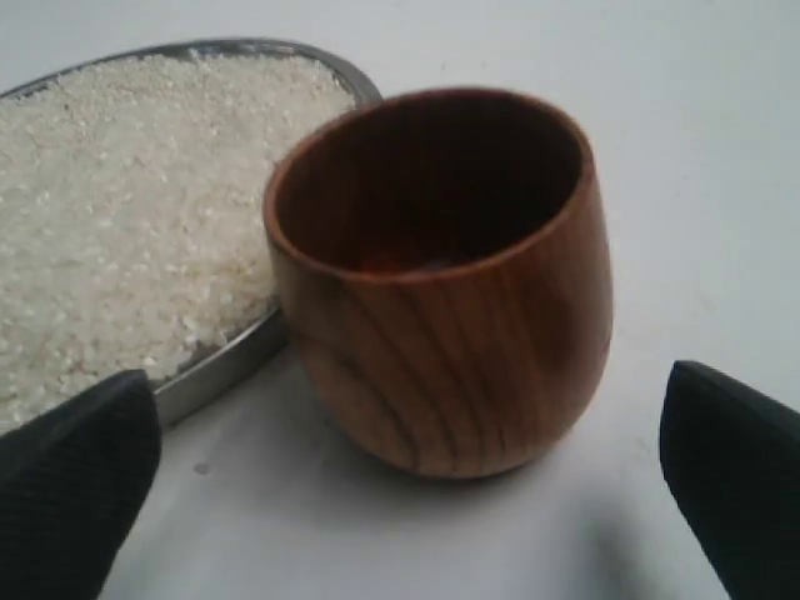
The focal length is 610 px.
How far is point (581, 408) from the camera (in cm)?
14.5
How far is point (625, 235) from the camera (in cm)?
21.6
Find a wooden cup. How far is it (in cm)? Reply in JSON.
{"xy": [434, 221], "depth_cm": 17.6}
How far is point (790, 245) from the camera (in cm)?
20.1
